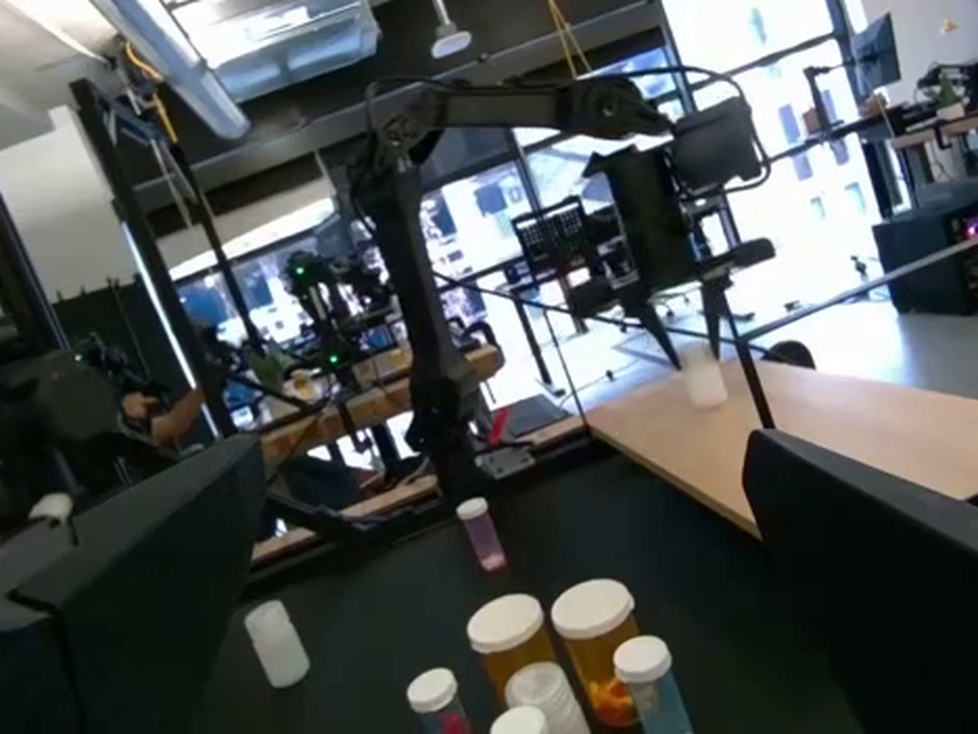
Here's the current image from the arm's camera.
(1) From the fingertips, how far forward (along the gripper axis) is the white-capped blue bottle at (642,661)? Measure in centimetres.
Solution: 15.2 centimetres ahead.
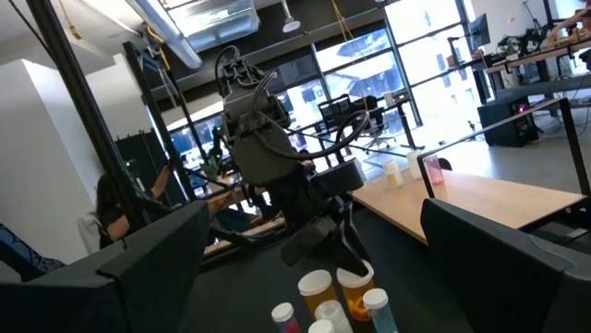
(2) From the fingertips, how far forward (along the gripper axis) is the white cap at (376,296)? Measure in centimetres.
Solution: 15.7 centimetres ahead.
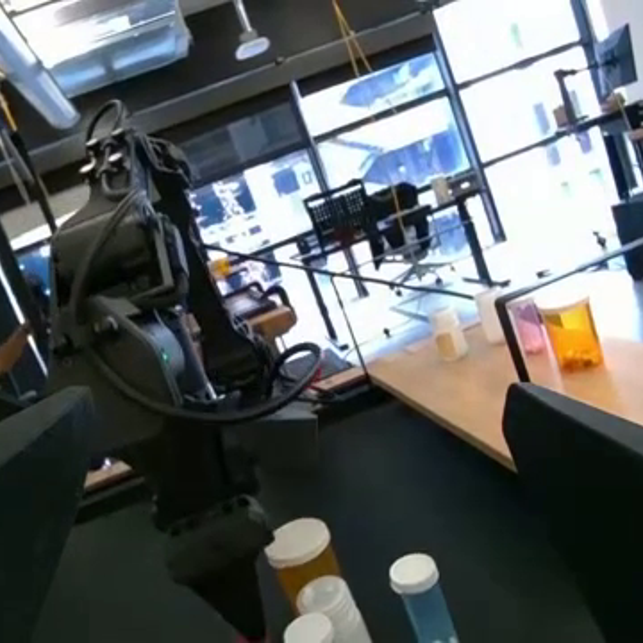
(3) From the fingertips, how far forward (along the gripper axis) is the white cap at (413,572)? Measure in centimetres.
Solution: 15.5 centimetres ahead.
